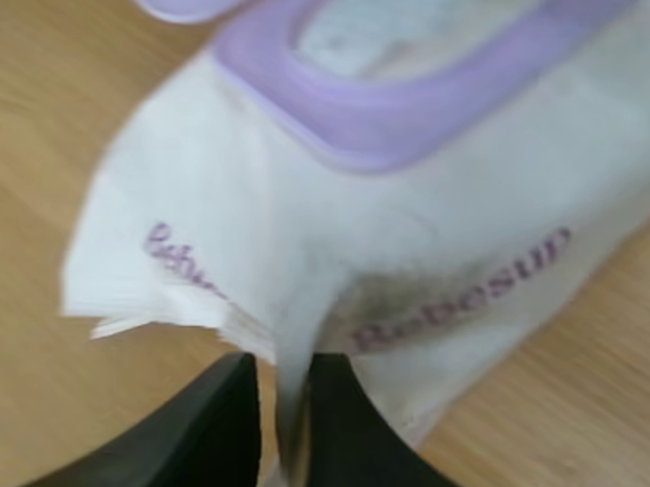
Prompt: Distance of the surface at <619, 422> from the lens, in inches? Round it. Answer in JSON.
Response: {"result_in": 7}

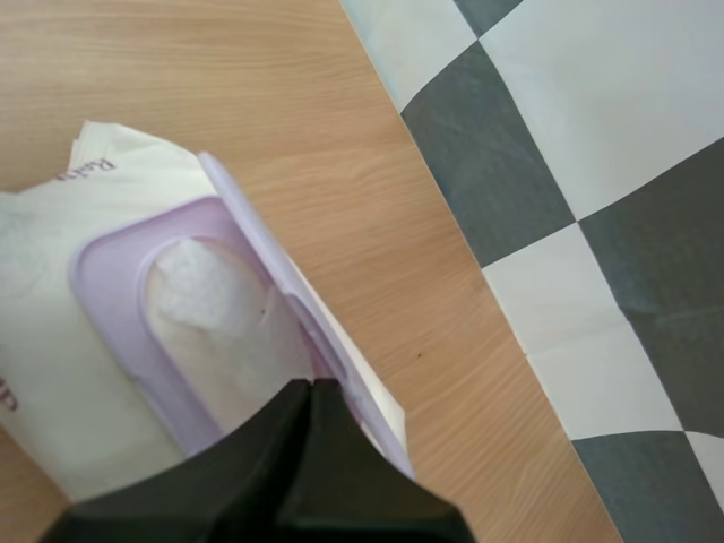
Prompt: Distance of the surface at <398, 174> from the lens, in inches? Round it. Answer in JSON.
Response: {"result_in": 14}

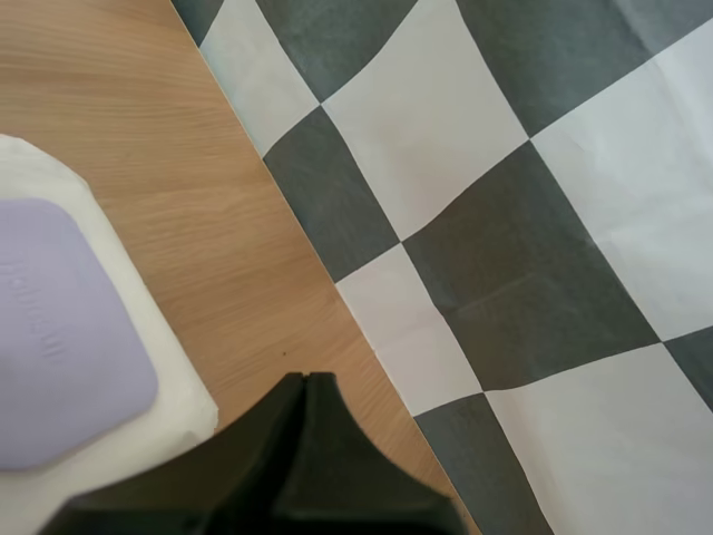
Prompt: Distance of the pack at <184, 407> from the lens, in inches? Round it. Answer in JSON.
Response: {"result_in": 8}

